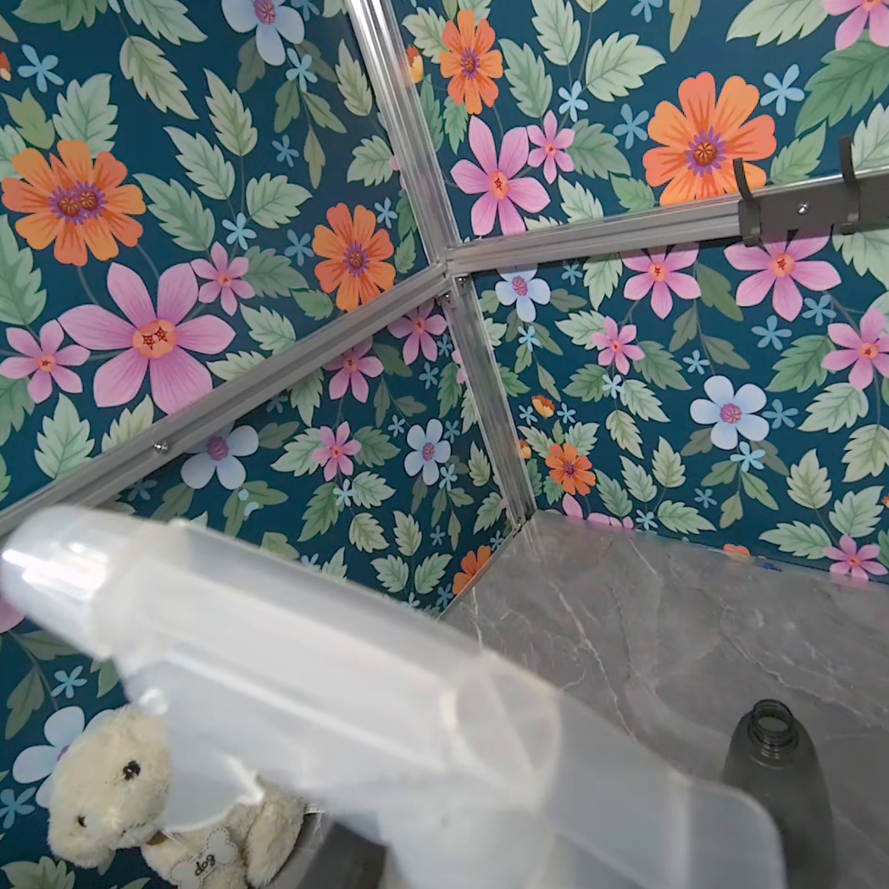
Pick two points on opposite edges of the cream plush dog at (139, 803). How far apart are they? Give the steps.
Actual size ~ 21.7 cm
Edge pixels: (64, 753), (262, 886)
Size in the image = sqrt((262 - 64)**2 + (886 - 753)**2) = 239 px
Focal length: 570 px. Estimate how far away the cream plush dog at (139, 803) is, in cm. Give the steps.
Distance = focal length * actual size / size in the image = 570 * 21.7 / 239 = 51.8 cm
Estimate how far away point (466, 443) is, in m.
0.889
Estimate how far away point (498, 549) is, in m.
0.851
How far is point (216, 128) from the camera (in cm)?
55.5
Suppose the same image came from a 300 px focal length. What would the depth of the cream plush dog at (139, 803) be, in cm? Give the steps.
Distance = focal length * actual size / size in the image = 300 * 21.7 / 239 = 27.2 cm
